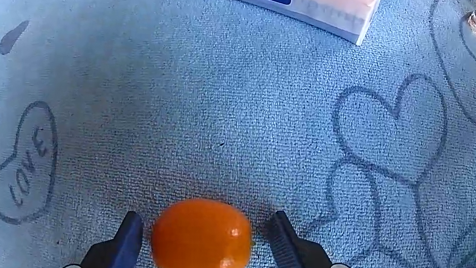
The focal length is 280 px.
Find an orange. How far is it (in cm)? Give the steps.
Location: (200, 238)
Opposite edges: (151, 243), (251, 243)
Size in the image = 251 - 151 = 100 px
Real size ≈ 3.9 cm
Distance from the camera = focal length * real size / size in the image = 280 * 3.9 / 100 = 10.9 cm
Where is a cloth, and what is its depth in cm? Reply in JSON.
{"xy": [60, 90], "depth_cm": 16.0}
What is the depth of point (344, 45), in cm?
13.4
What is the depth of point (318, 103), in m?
0.13
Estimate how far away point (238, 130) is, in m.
0.13
